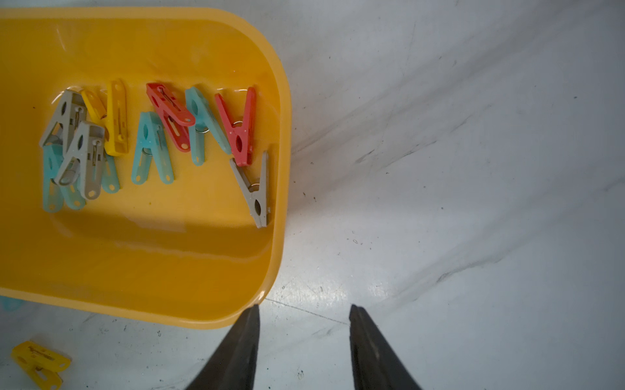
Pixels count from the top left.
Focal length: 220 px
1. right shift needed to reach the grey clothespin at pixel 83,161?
no
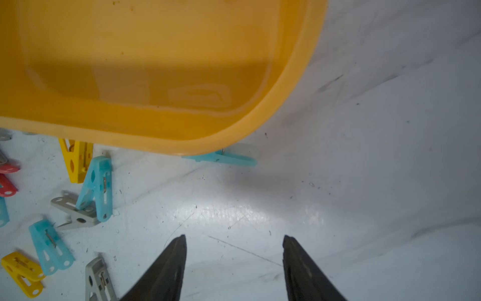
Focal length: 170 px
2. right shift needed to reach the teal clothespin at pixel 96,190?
no
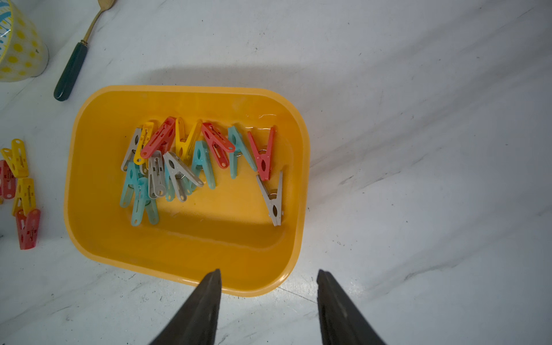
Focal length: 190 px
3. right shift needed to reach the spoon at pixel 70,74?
no
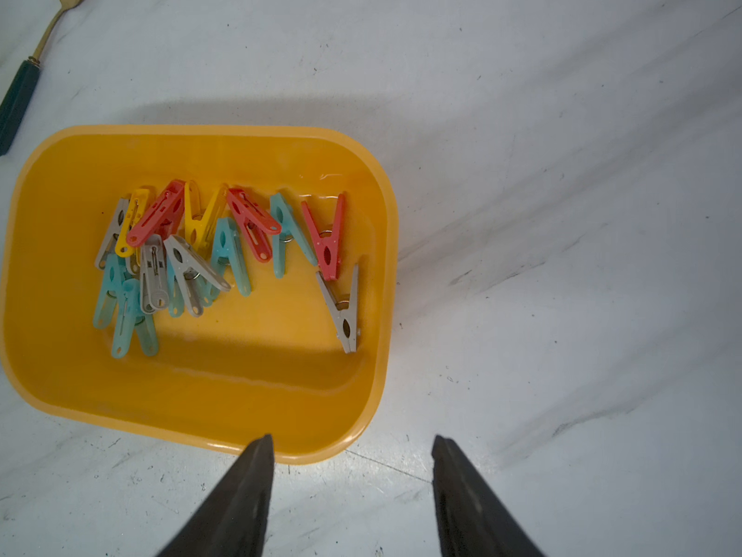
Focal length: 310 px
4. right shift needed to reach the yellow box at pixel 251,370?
no
